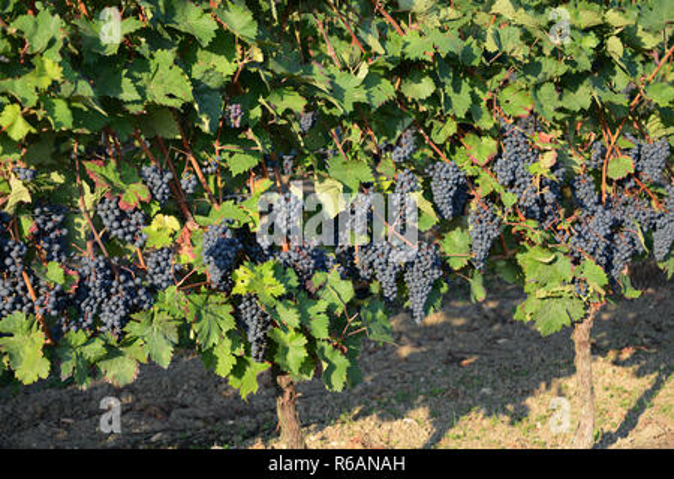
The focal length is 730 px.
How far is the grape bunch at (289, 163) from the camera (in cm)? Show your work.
Edges: (290, 152), (287, 175)
Real span ~ 11.6 cm
Span in the image = sqrt((290 - 287)**2 + (175 - 152)**2) = 23 px
Depth = focal length * real span / span in the image = 730 * 11.6 / 23 = 368.2 cm
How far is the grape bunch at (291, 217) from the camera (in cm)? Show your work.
Edges: (292, 193), (292, 243)
Real span ~ 24.9 cm
Span in the image = 243 - 193 = 50 px
Depth = focal length * real span / span in the image = 730 * 24.9 / 50 = 363.5 cm
